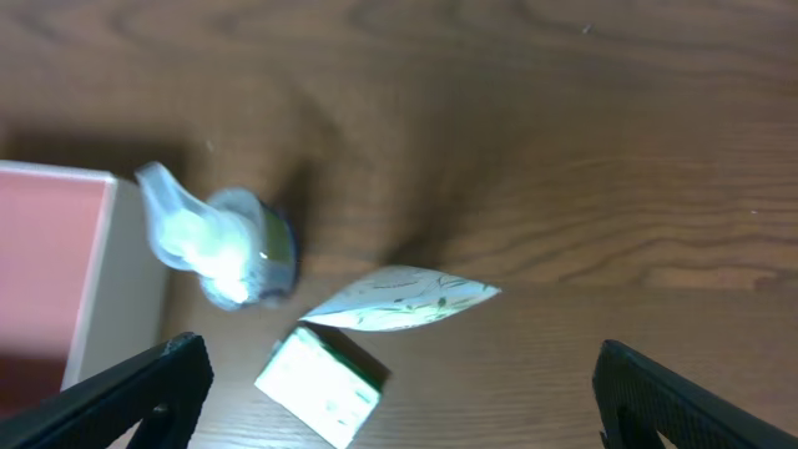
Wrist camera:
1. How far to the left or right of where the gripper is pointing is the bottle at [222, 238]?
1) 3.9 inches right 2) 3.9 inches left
2
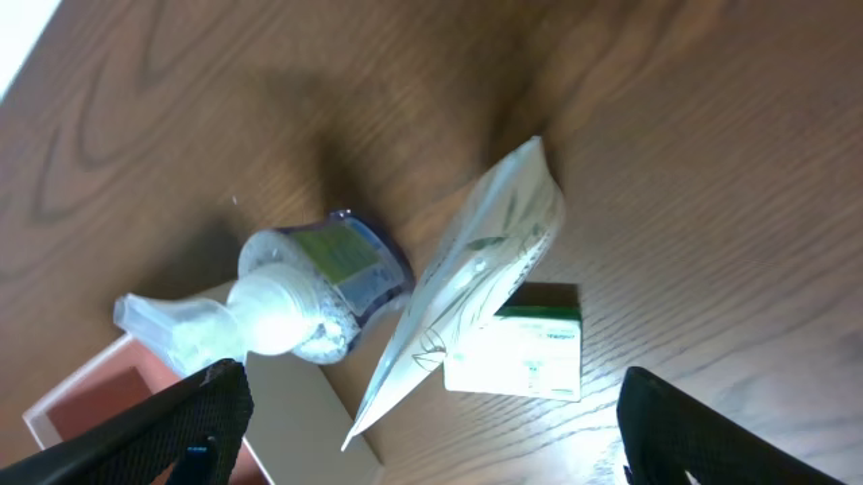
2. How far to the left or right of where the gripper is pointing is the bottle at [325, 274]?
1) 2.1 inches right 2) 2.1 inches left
2
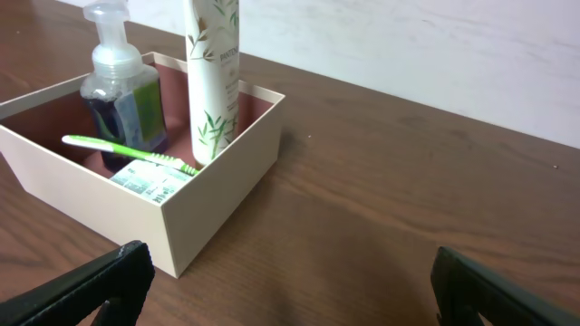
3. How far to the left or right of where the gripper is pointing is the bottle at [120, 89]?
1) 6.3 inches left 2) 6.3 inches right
1
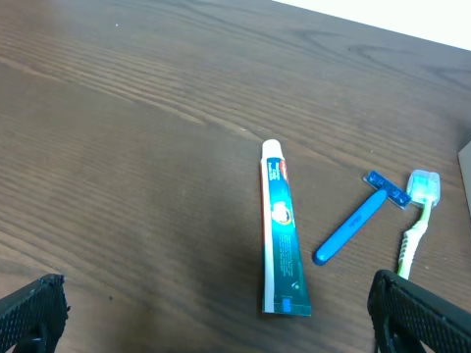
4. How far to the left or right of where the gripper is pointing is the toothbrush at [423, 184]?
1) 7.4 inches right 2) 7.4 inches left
1
